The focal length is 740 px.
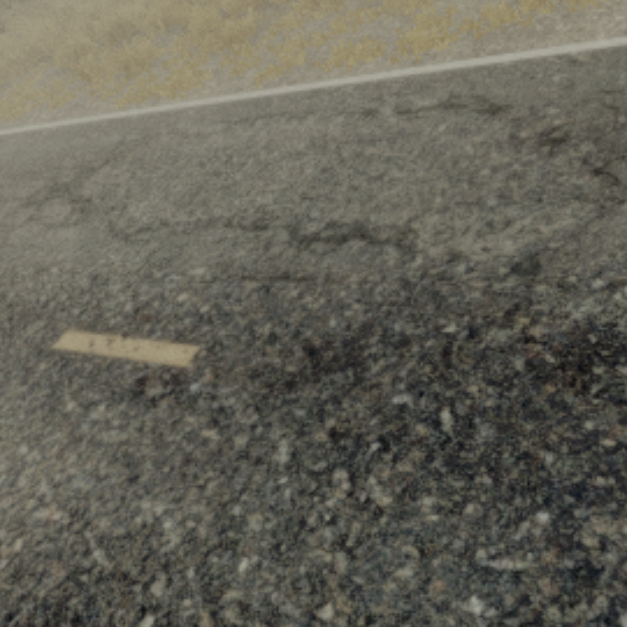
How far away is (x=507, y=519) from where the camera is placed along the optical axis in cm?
333

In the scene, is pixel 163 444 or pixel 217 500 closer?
pixel 217 500

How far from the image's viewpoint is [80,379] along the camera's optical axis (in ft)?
18.2

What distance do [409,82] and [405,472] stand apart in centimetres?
424

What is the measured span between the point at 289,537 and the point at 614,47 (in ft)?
14.8

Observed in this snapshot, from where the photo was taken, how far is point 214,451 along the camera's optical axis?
14.6ft

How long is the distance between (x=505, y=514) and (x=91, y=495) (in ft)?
8.27

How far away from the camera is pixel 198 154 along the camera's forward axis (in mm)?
7540

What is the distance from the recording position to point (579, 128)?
5.03 metres

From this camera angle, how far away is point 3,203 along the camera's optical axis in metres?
8.87

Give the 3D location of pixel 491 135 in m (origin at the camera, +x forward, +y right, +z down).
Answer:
(5.46, 1.36, -1.37)

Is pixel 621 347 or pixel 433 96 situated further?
pixel 433 96

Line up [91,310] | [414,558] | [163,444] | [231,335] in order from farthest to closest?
[91,310]
[231,335]
[163,444]
[414,558]

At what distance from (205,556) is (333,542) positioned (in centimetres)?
72

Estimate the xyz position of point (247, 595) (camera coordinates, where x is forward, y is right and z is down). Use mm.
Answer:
(3712, -294, 1288)

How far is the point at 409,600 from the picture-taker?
10.9 feet

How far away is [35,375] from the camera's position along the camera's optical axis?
586 cm

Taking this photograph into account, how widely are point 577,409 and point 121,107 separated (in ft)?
27.6

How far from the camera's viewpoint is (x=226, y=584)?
3.81 m

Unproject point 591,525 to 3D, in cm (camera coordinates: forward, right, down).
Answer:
(314, 115, 86)

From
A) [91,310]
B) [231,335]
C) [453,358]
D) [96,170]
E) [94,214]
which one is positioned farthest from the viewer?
[96,170]

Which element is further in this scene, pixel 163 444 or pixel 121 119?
pixel 121 119

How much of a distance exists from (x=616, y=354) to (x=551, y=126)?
224cm
